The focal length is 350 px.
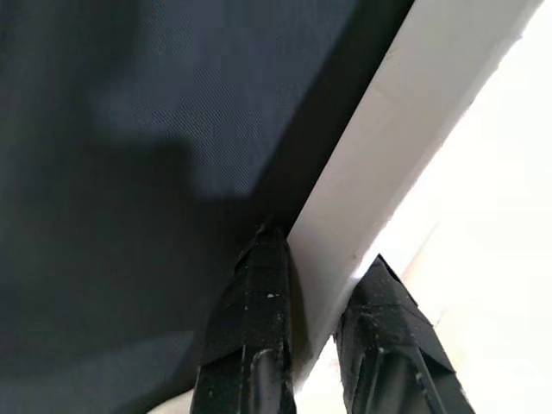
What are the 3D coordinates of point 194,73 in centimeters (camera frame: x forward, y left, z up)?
(8.6, 2.0, 3.2)

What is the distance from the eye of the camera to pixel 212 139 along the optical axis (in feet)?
0.303

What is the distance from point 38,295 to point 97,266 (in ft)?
0.066

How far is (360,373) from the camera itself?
0.065 metres

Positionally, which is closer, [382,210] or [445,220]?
[382,210]

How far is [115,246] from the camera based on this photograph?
0.328 ft

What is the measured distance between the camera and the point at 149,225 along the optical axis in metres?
0.098

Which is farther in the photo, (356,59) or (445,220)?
(445,220)

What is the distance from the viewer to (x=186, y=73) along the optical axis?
0.086 m

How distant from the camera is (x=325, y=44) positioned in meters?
0.089

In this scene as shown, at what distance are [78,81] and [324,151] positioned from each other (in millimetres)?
65

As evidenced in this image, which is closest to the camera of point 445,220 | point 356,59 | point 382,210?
point 382,210

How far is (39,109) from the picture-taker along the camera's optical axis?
0.273 feet

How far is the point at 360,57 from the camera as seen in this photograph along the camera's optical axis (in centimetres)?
9.2

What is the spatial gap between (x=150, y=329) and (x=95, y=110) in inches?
2.78

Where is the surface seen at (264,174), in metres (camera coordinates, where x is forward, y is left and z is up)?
(0.099, 0.003, 0.008)

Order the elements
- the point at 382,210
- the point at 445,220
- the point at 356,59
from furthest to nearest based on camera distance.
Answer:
1. the point at 445,220
2. the point at 356,59
3. the point at 382,210

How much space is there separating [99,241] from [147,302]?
0.082 feet

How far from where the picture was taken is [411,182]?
0.062 metres

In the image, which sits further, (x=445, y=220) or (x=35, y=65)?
(x=445, y=220)

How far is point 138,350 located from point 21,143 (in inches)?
2.88

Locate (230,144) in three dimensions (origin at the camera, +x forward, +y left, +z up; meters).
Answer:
(0.094, 0.012, 0.016)

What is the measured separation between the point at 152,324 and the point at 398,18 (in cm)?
11.5
